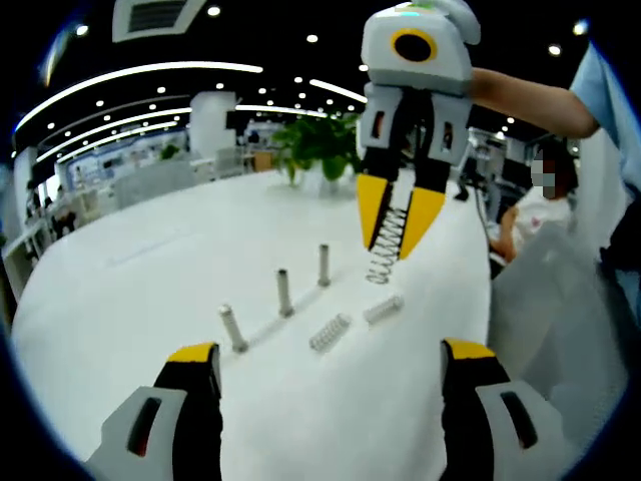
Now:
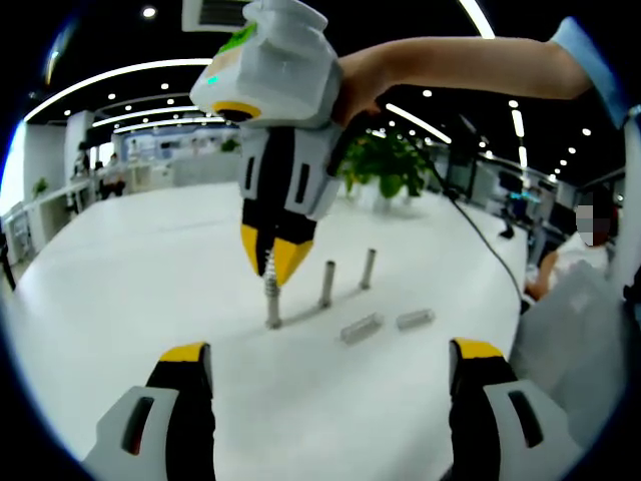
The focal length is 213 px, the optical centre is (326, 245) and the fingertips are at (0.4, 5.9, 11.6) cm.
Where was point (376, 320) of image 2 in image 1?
[342, 320]
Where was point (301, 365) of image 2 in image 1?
[278, 384]
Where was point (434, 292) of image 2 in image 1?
[396, 277]
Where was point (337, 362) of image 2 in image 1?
[311, 371]
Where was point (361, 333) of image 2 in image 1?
[331, 337]
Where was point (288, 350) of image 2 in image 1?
[261, 369]
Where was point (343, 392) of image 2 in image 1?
[325, 404]
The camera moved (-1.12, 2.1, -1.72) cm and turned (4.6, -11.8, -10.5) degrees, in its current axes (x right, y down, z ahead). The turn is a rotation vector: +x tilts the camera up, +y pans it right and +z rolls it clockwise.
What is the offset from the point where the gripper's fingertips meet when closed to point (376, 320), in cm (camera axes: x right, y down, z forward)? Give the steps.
Same point in image 1: (342, 320)
Lens distortion: small
With the camera's turn undone = (342, 320) rotated by (-4.6, 11.8, 10.5) degrees = (372, 348)
Disparity in y = 348 − 320 = 28 px
Pixels from centre = 348 − 245 = 103 px
Depth = (focal length × move down − pixels from centre × move ahead) / disparity = (213 × 2.1 − 103 × (-1.72)) / 28 = (447.3 − (-177.16)) / 28 = 624.46 / 28 = 22.3 cm
Right of the camera ≈ 5.5 cm
Down from the camera ≈ 8.3 cm
Offset = (right, down, depth) − fingertips = (5.5, 8.3, 22.3) − (0.4, 5.9, 11.6) = (5.1, 2.4, 10.7) cm
Between the fingers? no
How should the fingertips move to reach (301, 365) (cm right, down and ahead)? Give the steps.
Same point in image 1: (278, 384)
Lens distortion: too large to triangulate
Estimated depth ≈ 16.9 cm
Right of the camera ≈ -2.2 cm
Down from the camera ≈ 10.7 cm
Offset = (right, down, depth) − fingertips = (-2.2, 10.7, 16.9) − (0.4, 5.9, 11.6) = (-2.6, 4.8, 5.3) cm
Between the fingers? no
